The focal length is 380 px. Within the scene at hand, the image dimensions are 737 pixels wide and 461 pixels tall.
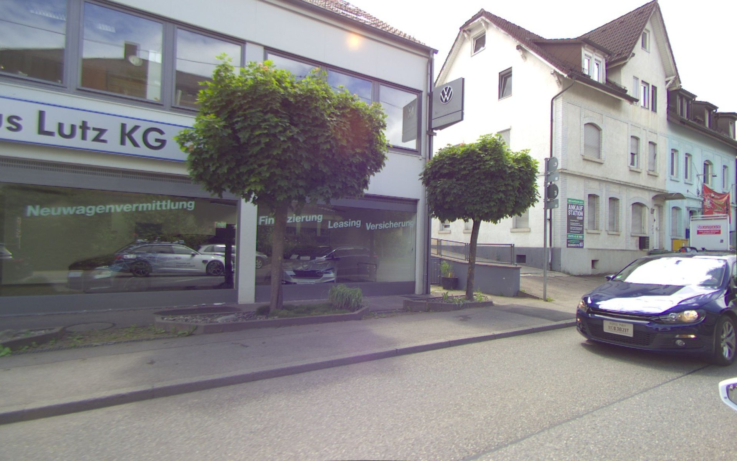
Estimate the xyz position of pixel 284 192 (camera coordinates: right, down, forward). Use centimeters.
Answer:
(-160, -72, 691)

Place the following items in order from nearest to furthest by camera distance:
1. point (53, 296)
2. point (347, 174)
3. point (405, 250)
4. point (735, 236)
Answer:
point (347, 174)
point (53, 296)
point (405, 250)
point (735, 236)

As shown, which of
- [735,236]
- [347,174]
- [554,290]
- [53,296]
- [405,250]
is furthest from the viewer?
[735,236]

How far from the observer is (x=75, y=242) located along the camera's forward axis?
12248 mm

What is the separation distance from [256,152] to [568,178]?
1429 cm

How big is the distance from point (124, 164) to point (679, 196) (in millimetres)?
26341

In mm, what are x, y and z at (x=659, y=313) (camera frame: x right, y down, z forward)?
(3846, 1025, 5043)

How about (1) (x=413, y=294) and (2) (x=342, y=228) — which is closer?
(1) (x=413, y=294)

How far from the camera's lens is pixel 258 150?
5867 mm

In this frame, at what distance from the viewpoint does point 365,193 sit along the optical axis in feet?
36.2

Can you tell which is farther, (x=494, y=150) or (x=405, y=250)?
(x=405, y=250)

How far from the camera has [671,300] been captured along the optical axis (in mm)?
5130

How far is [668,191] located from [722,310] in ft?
60.0

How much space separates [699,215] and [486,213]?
18.2 meters

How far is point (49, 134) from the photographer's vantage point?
7231 millimetres

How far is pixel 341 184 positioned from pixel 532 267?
10.4m

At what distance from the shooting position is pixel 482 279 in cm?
1205

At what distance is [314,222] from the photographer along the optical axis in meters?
17.3

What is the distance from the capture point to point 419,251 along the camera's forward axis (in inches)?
464

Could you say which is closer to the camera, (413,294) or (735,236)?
(413,294)

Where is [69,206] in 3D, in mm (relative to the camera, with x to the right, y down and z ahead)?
(-9766, -823, 12242)

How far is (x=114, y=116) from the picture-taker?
756 cm

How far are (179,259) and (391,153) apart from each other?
36.6 ft
